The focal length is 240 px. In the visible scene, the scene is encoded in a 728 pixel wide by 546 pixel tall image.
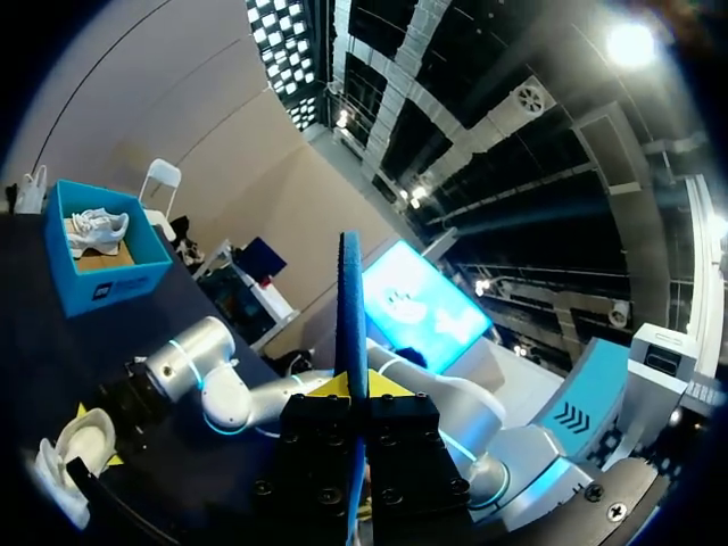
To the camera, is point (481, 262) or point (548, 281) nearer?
point (548, 281)

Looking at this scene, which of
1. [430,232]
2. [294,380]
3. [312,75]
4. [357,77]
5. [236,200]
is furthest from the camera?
[430,232]

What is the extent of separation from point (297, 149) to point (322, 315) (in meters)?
1.81

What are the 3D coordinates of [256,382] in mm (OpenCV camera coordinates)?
(-387, 383, 765)

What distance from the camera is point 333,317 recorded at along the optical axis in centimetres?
216.0

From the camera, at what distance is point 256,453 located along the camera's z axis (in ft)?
1.59

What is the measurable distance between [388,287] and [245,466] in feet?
5.34

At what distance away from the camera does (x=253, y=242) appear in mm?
1546

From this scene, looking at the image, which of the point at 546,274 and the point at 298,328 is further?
the point at 546,274

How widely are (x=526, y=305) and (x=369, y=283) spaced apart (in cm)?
735.0

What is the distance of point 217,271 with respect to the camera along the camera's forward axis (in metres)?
1.67

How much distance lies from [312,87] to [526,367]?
9.16 metres

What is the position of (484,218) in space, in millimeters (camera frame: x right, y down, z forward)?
(3517, -1712, 6165)

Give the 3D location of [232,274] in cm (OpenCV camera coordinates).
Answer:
(-100.9, -2.9, 169.1)

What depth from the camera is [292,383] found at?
1.649ft

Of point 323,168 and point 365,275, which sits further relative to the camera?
point 323,168

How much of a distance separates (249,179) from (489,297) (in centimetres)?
877.3

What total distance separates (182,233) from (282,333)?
1342 millimetres

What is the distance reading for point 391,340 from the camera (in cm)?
171.5

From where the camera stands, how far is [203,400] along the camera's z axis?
1.029 ft

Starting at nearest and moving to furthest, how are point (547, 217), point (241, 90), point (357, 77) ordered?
point (241, 90)
point (547, 217)
point (357, 77)

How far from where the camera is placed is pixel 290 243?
7.370 feet

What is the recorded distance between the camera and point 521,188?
4315 millimetres
